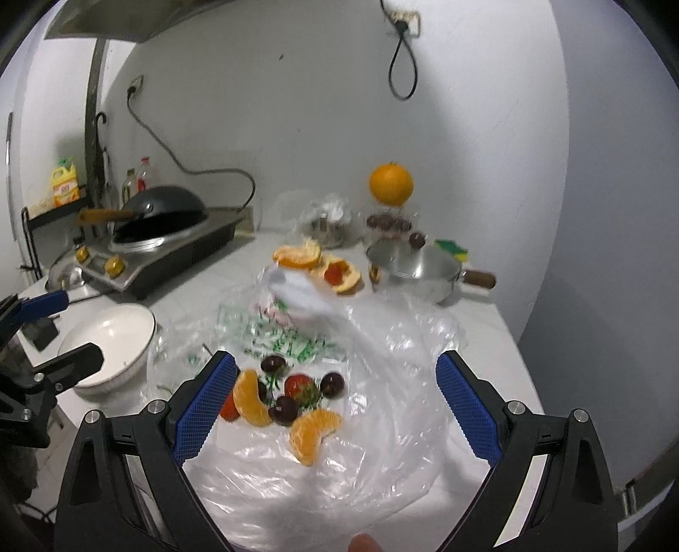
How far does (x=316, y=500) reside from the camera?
15.3 cm

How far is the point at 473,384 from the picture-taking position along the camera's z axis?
0.264 feet

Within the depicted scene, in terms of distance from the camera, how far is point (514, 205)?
0.573 metres

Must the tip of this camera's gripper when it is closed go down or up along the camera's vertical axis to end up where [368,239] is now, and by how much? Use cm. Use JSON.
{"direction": "up", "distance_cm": 12.4}

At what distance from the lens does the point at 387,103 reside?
0.544 m

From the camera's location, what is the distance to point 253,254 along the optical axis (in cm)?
61.0

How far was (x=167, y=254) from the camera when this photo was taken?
0.413 meters

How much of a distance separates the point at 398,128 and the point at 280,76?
1.185ft

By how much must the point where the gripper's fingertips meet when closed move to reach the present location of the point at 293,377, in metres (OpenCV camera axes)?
(-0.044, 0.064, 0.118)

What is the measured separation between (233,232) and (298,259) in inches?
10.53

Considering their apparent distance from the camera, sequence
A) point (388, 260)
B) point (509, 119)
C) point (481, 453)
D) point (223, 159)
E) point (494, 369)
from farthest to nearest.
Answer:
point (223, 159)
point (509, 119)
point (388, 260)
point (494, 369)
point (481, 453)

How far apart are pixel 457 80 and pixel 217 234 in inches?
28.07

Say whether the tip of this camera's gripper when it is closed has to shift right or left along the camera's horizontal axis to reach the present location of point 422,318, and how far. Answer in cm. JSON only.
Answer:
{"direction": "right", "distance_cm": 6.6}

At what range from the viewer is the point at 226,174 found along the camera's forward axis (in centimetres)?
70.9

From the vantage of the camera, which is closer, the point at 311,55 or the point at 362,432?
the point at 362,432

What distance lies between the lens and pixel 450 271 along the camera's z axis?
1.325ft

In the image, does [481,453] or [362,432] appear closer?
[481,453]

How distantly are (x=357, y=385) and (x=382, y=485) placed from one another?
0.109 m

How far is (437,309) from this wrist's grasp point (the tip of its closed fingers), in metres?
0.102

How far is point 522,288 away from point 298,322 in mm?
720

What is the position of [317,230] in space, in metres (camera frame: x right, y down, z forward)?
(-0.045, -0.112, 0.618)

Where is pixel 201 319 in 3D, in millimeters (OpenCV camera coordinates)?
(-172, 54, 300)

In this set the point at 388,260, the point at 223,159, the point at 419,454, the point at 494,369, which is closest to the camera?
the point at 419,454

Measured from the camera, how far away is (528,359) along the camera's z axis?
615 mm

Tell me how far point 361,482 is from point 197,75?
1042 millimetres

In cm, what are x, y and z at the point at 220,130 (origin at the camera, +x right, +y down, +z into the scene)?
(-35.5, -44.9, 65.3)

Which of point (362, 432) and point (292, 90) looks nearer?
point (362, 432)
